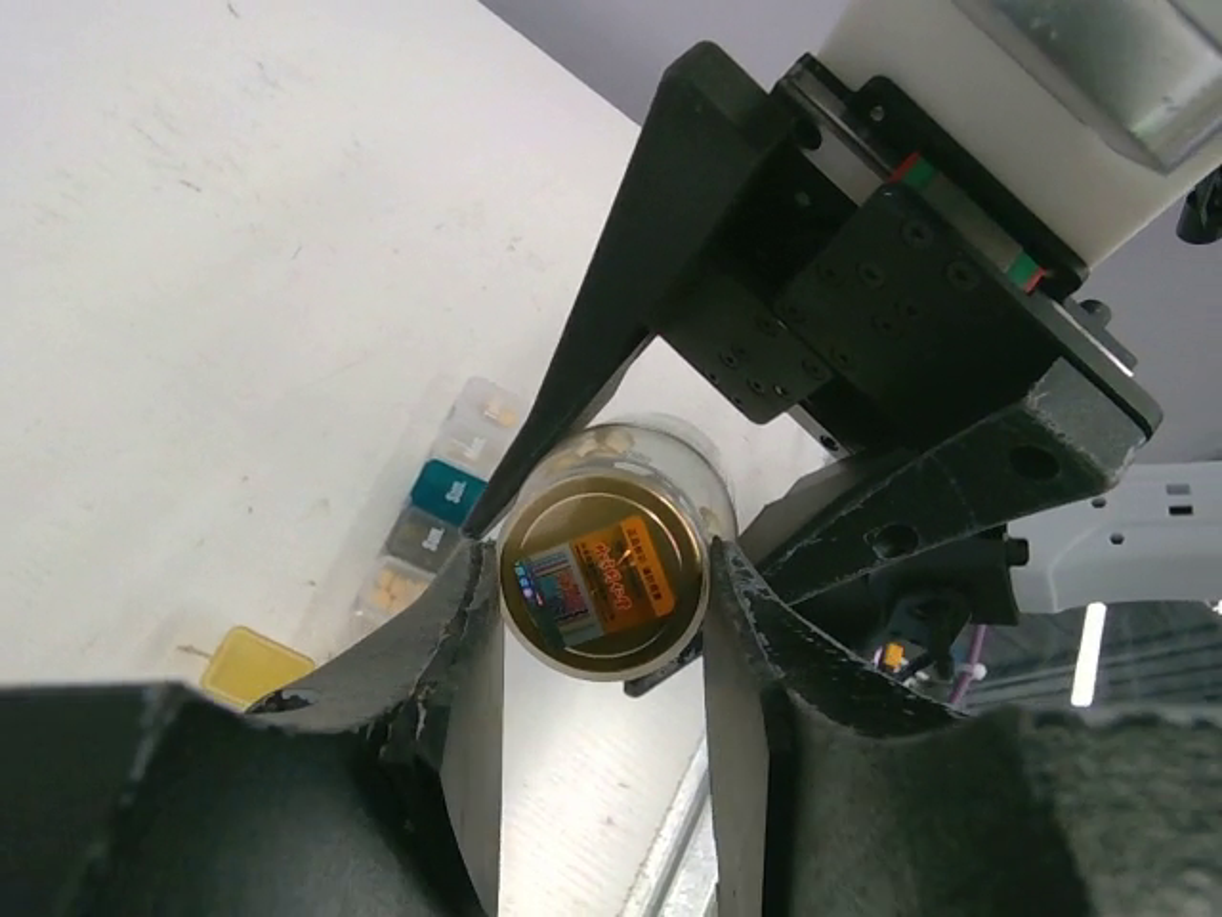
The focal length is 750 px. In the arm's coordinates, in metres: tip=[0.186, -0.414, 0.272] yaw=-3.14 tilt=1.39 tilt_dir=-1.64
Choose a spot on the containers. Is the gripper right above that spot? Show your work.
Containers: at (442, 501)
Spot straight below the gripper: (612, 556)
Offset right in the picture ≈ -0.003 m
Offset up in the picture ≈ 0.109 m
Picture right, in the arm's axes = (cos(yaw), sin(yaw)) = (cos(-3.14), sin(-3.14)) = (-1.000, -0.002)
Picture up, in the arm's axes = (-sin(yaw), cos(yaw)) = (0.002, -1.000)
Move = offset right * picture right + offset up * picture up = -0.003 * (-1.000, -0.002) + 0.109 * (0.002, -1.000) = (0.003, -0.109) m
Target = tip + move = (0.186, -0.414) + (0.003, -0.109) = (0.189, -0.523) m
Distance to move = sqrt(0.003^2 + (-0.109)^2) = 0.109 m
Lined up (within 0.02 m)? 0.109 >= 0.02, so no
